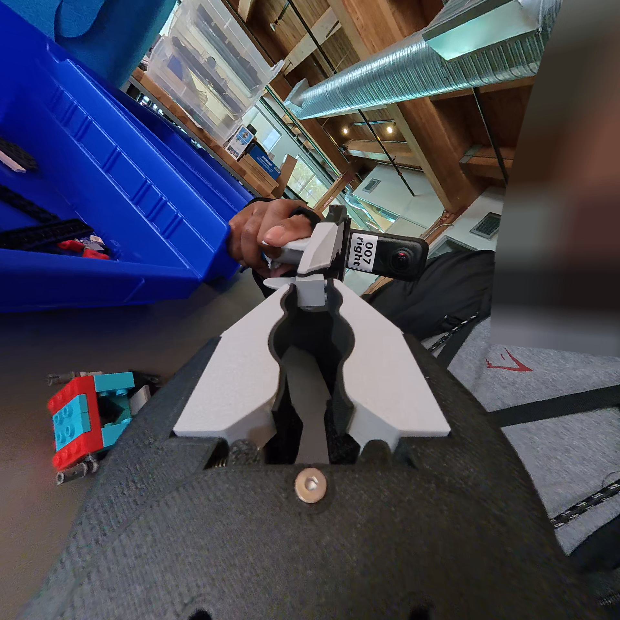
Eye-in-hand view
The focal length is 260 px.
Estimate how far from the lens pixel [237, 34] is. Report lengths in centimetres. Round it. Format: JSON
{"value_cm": 120}
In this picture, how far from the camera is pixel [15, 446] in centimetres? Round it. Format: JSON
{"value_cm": 11}
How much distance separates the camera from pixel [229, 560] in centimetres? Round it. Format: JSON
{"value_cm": 4}
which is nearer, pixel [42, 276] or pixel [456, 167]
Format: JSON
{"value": "pixel [42, 276]"}
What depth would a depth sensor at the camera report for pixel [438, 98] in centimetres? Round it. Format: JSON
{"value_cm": 312}
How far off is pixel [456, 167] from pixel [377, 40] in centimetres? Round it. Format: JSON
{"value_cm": 189}
